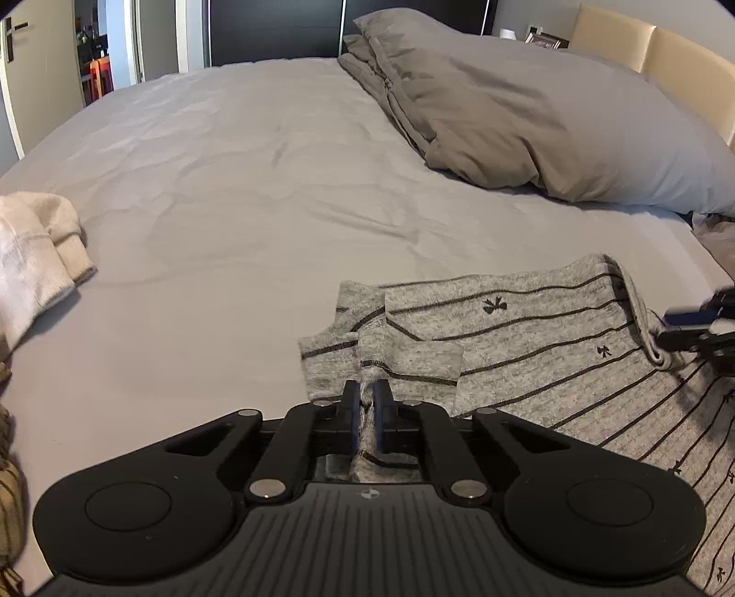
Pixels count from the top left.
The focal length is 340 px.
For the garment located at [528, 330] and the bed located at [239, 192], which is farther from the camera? Of the garment located at [528, 330] and the bed located at [239, 192], the one with the larger depth is the bed.
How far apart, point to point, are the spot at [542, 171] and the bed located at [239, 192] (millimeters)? A straight line from the spot at [542, 171] to the bed located at [239, 192] would be 365 millimeters long.
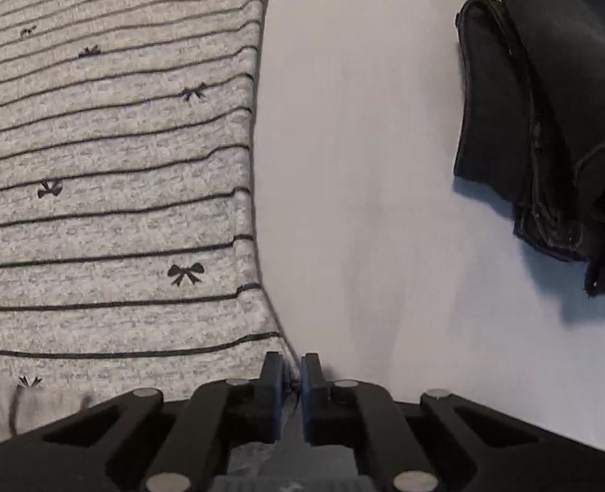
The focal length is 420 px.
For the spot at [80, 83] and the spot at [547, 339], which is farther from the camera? Of the spot at [80, 83] and the spot at [547, 339], the one with the larger depth is the spot at [80, 83].
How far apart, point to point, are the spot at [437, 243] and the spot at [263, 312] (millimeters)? A straight line from the spot at [437, 243] to the spot at [263, 312] would be 94 millimeters long.
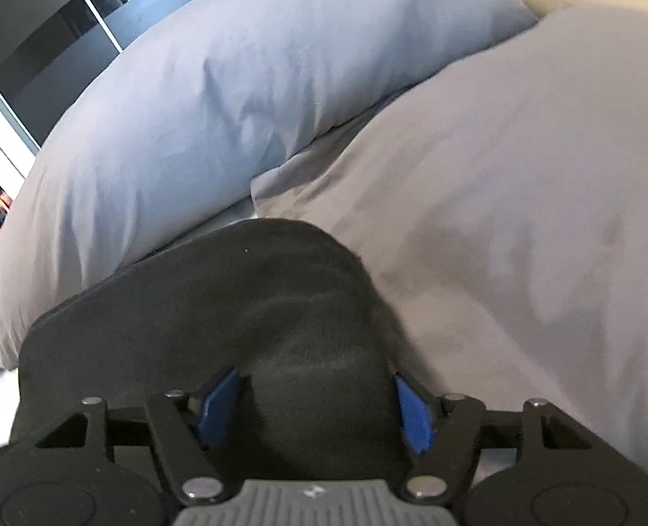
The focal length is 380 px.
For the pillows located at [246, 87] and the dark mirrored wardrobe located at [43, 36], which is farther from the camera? Of the pillows located at [246, 87] and the dark mirrored wardrobe located at [43, 36], the one with the larger depth is the dark mirrored wardrobe.
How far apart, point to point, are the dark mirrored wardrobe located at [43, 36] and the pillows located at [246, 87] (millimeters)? A straight line from the dark mirrored wardrobe located at [43, 36] to the pillows located at [246, 87] would be 2261 millimeters long.
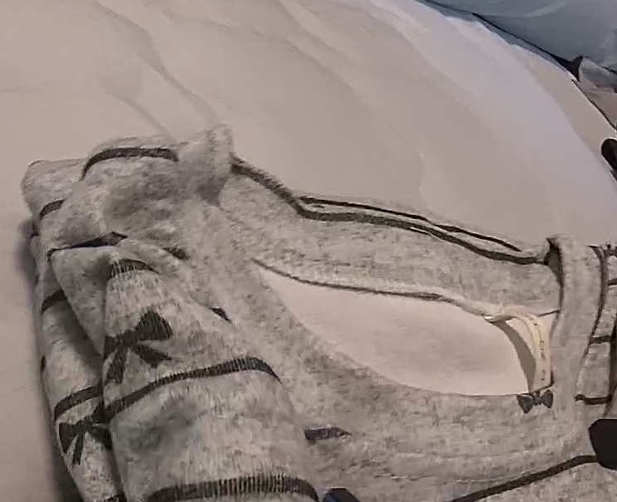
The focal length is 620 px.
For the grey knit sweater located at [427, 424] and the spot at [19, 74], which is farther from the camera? Of the grey knit sweater located at [427, 424] and the spot at [19, 74], the one with the larger depth is the spot at [19, 74].
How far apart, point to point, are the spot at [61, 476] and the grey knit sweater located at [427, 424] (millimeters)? A straight line from the spot at [61, 476] to the grey knit sweater located at [427, 424] would be 102 millimeters long.
